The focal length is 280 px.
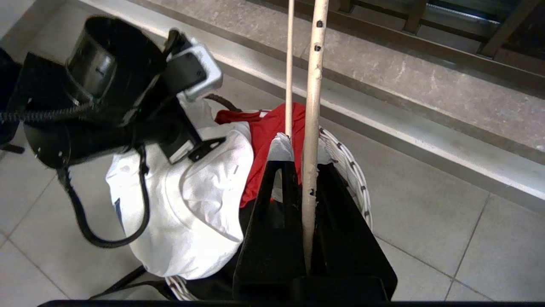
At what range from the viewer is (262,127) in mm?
437

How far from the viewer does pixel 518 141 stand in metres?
0.454

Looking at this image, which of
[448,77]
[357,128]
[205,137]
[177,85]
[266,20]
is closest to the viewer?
[177,85]

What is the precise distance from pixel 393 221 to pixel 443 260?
0.451 ft

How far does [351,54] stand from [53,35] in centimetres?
131.5

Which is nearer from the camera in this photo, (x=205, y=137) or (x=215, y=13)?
(x=205, y=137)

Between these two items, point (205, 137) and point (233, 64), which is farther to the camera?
point (233, 64)

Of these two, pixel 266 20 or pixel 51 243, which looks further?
pixel 51 243

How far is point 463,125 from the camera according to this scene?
0.488 meters

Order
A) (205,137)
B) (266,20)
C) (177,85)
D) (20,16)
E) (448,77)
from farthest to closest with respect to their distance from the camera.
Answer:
(20,16) > (266,20) > (448,77) > (205,137) > (177,85)

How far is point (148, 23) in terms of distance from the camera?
0.934m

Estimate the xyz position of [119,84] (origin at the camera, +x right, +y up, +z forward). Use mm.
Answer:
(-121, 54, 216)

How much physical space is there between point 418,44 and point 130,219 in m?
0.564

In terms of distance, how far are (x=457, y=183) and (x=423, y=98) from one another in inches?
12.52

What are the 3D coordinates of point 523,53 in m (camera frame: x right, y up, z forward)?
(0.404, 0.162, 0.448)

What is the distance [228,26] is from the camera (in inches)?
25.76

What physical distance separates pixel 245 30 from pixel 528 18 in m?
0.504

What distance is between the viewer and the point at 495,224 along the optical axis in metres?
0.651

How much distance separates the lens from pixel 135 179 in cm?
40.3

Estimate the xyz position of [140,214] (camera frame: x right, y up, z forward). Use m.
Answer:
(-0.186, -0.085, 0.387)

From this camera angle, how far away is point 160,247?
38.5 centimetres

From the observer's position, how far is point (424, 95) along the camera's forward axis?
1.679ft

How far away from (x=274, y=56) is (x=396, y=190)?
46.1 cm
